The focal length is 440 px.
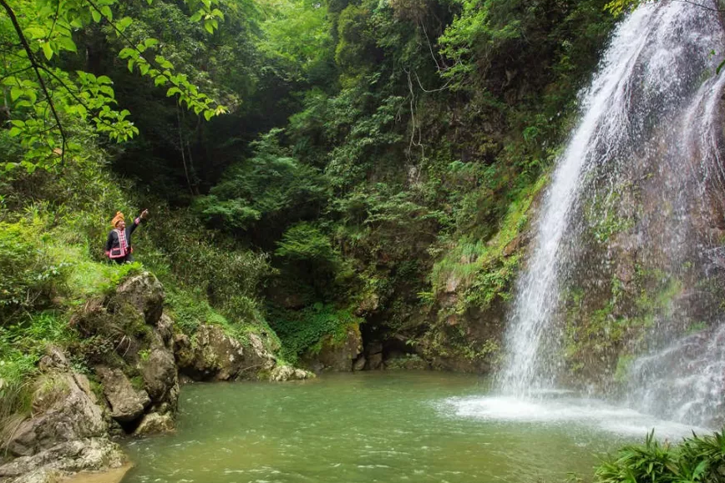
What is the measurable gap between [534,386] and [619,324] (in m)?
2.17

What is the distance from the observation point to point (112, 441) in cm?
510

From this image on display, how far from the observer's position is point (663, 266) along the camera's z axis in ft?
27.0

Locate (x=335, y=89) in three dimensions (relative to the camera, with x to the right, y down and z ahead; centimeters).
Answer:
(-126, -704, 2042)

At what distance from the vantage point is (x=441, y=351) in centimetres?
1387

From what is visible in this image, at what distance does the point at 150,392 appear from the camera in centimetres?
650

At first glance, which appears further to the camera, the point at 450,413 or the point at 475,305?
the point at 475,305

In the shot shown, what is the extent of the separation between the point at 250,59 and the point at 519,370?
15.2 meters

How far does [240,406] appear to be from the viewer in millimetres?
7919

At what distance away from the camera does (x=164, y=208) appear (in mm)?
15783

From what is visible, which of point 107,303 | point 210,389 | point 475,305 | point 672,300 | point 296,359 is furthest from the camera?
point 296,359

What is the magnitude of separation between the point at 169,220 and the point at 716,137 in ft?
49.7

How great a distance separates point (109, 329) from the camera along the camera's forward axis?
6.42 m

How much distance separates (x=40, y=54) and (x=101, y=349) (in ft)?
13.7

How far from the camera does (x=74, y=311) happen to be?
628cm

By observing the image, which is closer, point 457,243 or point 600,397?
point 600,397

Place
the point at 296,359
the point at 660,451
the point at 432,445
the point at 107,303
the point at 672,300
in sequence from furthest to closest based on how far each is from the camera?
the point at 296,359, the point at 672,300, the point at 107,303, the point at 432,445, the point at 660,451

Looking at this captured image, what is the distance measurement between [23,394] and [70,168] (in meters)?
8.39

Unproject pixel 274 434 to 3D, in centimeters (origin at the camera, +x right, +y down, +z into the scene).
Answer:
(-123, 268, 604)

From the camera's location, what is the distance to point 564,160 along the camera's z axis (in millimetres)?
11243

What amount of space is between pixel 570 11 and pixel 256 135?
44.1ft

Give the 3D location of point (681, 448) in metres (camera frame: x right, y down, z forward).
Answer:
(2.45, 1.59, 3.38)

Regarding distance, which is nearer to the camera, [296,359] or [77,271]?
[77,271]
